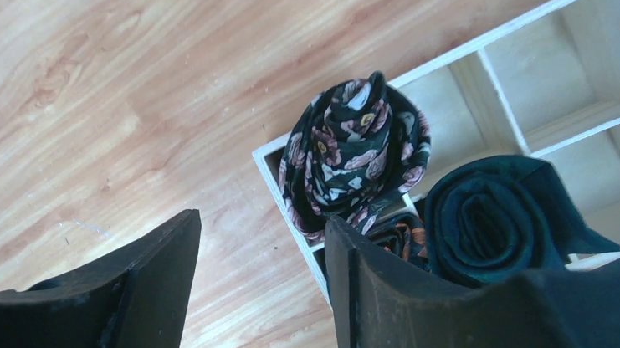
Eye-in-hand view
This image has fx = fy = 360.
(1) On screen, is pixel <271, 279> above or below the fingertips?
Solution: below
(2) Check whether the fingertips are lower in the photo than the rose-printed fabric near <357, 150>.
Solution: yes
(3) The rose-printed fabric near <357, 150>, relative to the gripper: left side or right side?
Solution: right
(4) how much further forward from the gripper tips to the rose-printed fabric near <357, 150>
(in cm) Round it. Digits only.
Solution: 4
